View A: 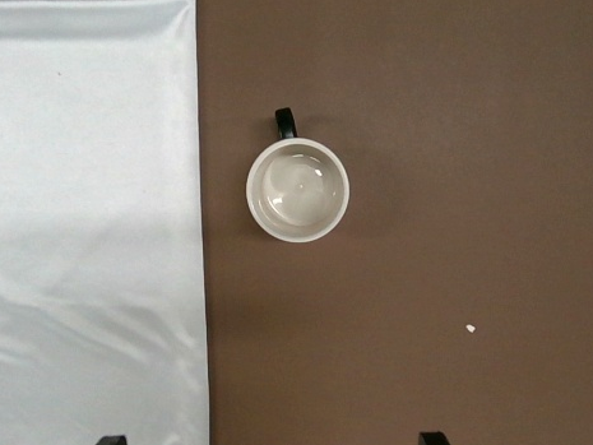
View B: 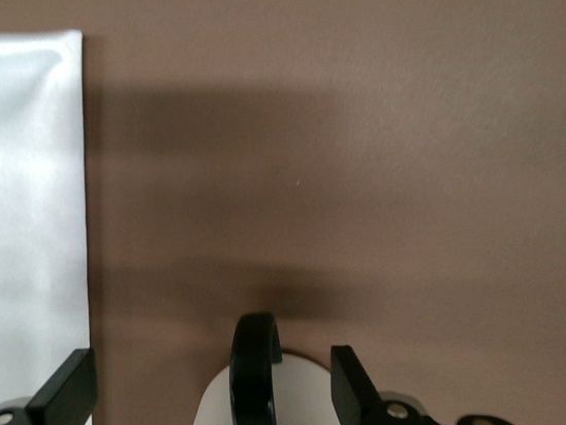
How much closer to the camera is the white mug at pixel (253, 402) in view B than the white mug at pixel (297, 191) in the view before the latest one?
15.6 inches.
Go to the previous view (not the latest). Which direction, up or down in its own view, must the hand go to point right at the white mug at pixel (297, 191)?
Up.
